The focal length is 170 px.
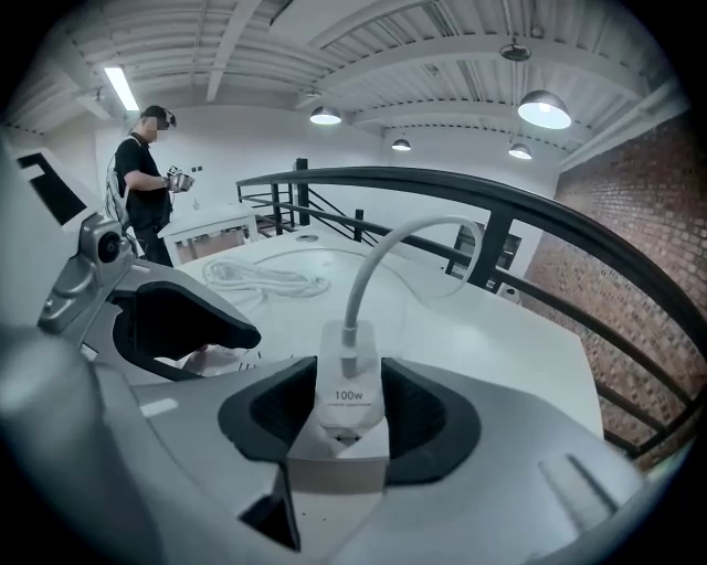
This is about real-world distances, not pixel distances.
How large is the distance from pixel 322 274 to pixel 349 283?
5.7cm

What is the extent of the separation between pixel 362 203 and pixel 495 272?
16.714 ft

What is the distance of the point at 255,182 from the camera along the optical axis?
4.815ft

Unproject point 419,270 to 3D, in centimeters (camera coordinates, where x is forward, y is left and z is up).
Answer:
(34.7, -14.8, 1.3)

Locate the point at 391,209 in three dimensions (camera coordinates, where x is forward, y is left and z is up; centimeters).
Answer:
(490.6, -125.6, 212.2)

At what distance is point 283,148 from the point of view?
310.8 cm

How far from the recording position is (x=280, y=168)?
130.11 inches

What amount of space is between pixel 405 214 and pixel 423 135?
261.3 cm

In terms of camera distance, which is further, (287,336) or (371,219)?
(371,219)

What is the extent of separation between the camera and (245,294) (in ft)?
0.745

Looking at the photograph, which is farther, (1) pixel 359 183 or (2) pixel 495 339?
(1) pixel 359 183

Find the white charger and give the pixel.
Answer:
(351, 390)

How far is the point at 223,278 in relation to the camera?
23.4cm

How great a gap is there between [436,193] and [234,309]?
22.25 inches

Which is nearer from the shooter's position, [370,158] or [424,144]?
[424,144]

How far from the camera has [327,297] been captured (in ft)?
0.805

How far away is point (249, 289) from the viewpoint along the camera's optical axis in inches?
9.25

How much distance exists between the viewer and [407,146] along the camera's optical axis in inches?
149.11
